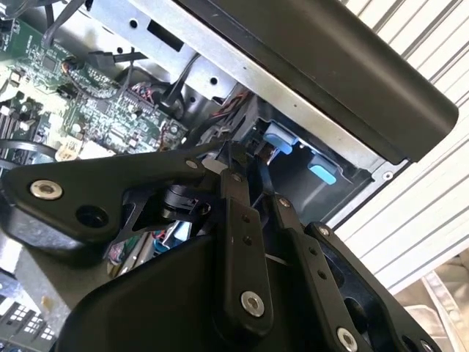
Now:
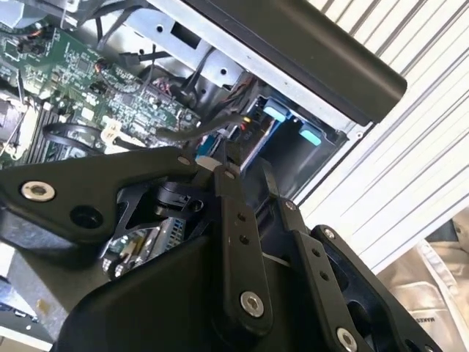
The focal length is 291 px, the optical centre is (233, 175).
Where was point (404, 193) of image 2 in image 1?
[415, 220]
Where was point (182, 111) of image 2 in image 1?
[166, 122]
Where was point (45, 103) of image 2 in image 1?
[3, 107]
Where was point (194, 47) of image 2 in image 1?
[177, 49]
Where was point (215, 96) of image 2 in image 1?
[204, 108]
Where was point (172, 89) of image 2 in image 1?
[154, 97]
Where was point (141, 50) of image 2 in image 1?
[119, 48]
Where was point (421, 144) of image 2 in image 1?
[439, 167]
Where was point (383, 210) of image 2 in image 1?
[391, 237]
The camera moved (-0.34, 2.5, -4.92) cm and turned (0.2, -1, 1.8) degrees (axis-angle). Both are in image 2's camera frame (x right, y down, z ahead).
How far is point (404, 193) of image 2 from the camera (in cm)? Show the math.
Same point in image 1: (415, 220)
Lens distortion: small
Corrected for the turn = (415, 220) rotated by (-0.2, 1, -1.8) degrees = (424, 216)
Shift in y = 216 - 193 = 23 px
Pixels from centre = 216 - 175 = 41 px
Depth = (focal length × move down - pixels from centre × move ahead) / shift = (291 × 2.5 - 41 × (-4.92)) / 23 = (727.5 - (-201.72)) / 23 = 929.22 / 23 = 40.4 cm
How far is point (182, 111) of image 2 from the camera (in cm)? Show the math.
Same point in image 1: (166, 122)
Lens distortion: small
Corrected for the turn = (166, 122) rotated by (-0.2, 1, -1.8) degrees = (170, 125)
Shift in y = 125 - 111 = 14 px
Pixels from centre = 125 - 175 = -50 px
Depth = (focal length × move down - pixels from centre × move ahead) / shift = (291 × 2.5 - (-50) × (-4.92)) / 14 = (727.5 - 246) / 14 = 481.5 / 14 = 34.4 cm
